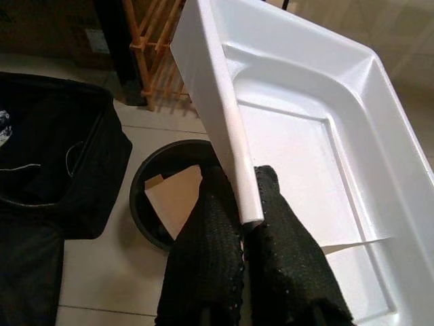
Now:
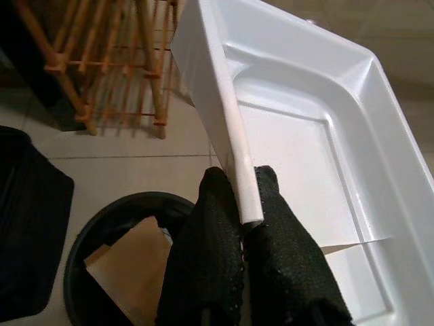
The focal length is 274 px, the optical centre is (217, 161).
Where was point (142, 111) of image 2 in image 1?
hidden
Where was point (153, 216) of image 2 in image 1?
[198, 165]
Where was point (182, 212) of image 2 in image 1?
hidden
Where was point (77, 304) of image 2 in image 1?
[137, 211]
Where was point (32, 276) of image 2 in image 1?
[98, 202]
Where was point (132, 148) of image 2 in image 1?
[182, 124]
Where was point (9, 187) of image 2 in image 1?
[96, 125]
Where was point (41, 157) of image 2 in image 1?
[116, 114]
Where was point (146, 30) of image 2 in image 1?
hidden
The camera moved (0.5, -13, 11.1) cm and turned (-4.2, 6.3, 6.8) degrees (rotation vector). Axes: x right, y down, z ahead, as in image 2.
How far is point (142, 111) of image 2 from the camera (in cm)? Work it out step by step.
Match in image 1: hidden, so can't triangulate
Estimated depth ~ 80.6 cm
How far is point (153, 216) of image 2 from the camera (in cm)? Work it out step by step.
Match in image 1: (198, 165)
Lens distortion: small
Corrected for the turn = (198, 165) rotated by (4.2, -6.3, -6.8) degrees = (167, 149)
Disparity in y = 149 - 216 = -67 px
Pixels from centre = 149 - 161 = -12 px
Depth = (focal length * move down - pixels from centre * move ahead) / disparity = (274 * (-13) - (-12) * 11.1) / (-67) = (-3562 - (-133.2)) / (-67) = -3428.8 / (-67) = 51.2 cm
